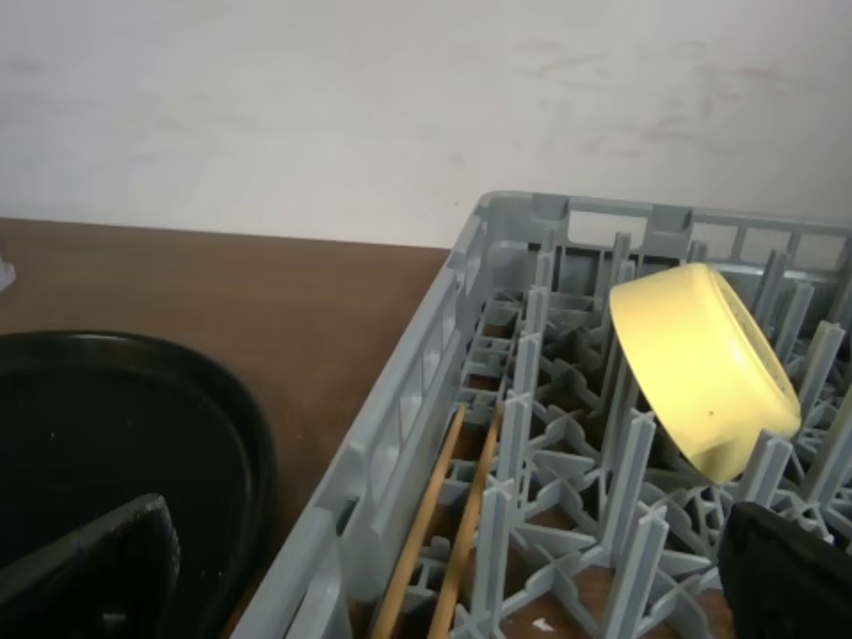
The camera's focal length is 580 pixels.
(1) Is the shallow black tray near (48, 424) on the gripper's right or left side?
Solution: Left.
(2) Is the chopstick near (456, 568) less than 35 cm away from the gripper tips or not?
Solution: Yes
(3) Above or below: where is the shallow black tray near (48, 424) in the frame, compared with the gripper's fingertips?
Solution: The shallow black tray near (48, 424) appears above the gripper's fingertips in the frame.
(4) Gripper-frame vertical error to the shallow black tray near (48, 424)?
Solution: For the arm to point straight at the shallow black tray near (48, 424), its up/down shift in the gripper's own frame is 14.5 cm down.
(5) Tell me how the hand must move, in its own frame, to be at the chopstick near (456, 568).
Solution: The hand-frame displacement from the fingertips to the chopstick near (456, 568) is 0.4 cm right, 14.0 cm down and 11.8 cm forward.
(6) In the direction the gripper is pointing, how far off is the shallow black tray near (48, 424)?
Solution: The shallow black tray near (48, 424) is 23.4 cm ahead.
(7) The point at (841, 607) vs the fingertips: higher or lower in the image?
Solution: In the image, the point at (841, 607) appears lower than the fingertips.
